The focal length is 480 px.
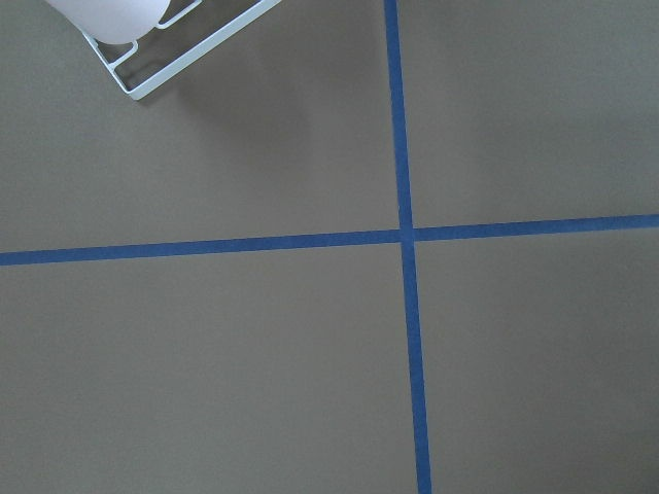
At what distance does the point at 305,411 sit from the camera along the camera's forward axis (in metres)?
0.353

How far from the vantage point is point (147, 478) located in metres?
0.353

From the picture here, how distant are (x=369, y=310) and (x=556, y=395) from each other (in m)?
0.149

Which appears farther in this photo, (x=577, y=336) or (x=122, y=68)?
(x=122, y=68)

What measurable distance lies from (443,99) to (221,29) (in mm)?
179

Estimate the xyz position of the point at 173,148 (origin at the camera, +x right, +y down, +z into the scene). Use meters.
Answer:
(-0.122, -0.079, 0.373)

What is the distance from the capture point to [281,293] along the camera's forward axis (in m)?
0.361

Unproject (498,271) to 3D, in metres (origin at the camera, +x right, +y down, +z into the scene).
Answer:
(0.125, 0.016, 0.356)

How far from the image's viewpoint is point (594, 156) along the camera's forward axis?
360 millimetres

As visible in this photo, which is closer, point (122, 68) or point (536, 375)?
point (536, 375)

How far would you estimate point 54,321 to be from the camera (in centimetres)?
36.5

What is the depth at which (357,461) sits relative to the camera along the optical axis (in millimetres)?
349

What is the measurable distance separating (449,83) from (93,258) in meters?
0.306

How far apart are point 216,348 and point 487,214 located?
227 millimetres

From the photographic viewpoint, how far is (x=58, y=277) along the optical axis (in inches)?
14.49

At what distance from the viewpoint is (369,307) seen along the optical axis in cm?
35.7

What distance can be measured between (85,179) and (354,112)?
21.6 cm

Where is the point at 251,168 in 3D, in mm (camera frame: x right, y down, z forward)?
(-60, -63, 369)

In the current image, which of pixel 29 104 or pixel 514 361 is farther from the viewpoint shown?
pixel 29 104

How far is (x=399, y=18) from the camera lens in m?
0.374

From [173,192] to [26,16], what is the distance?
7.60 inches
